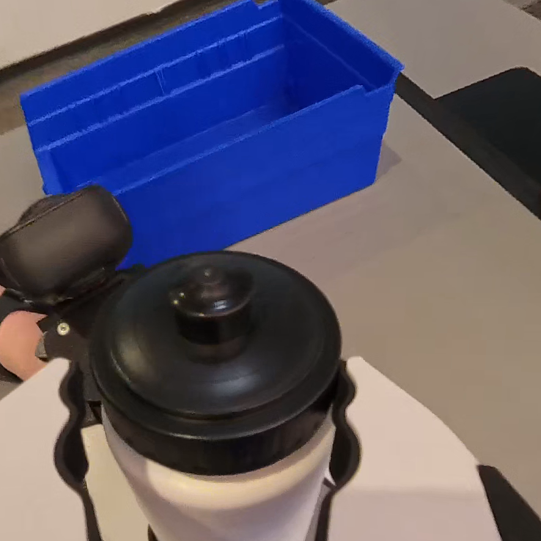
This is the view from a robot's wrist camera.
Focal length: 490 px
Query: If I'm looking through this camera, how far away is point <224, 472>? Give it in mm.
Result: 116 mm
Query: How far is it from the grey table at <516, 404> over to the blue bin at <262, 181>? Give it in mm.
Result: 250 mm
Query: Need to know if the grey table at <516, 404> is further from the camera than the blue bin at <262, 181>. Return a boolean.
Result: False
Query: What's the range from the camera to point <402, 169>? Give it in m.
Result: 0.51 m
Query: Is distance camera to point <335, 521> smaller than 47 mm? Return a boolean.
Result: False
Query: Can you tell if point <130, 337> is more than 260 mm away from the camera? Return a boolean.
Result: False
